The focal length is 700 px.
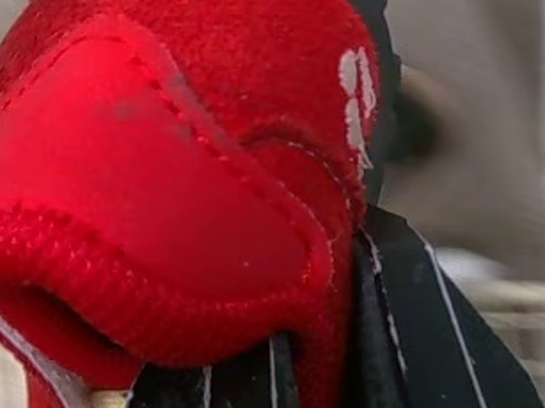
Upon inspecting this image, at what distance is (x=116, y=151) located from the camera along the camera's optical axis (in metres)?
0.060

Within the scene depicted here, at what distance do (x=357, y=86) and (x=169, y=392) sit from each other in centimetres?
4.6

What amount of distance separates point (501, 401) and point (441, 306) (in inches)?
0.43

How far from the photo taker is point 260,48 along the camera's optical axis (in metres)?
0.075

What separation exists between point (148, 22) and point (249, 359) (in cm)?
3.6

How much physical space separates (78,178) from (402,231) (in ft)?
0.136

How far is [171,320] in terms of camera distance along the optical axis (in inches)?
2.27

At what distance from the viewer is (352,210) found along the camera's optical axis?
0.267ft

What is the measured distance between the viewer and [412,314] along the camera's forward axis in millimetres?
69

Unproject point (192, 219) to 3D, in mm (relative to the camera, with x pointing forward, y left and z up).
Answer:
(60, 7, -1)

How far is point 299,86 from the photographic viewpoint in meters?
0.077

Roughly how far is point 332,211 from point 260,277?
0.057ft

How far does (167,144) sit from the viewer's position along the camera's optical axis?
6.2 cm

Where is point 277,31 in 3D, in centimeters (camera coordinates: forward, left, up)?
(7.8, 0.0, 2.0)

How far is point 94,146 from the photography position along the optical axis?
2.35 inches

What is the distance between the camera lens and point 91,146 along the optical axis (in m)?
0.060

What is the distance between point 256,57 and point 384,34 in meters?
0.038

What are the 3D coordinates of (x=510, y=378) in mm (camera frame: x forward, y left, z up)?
(66, -22, -16)
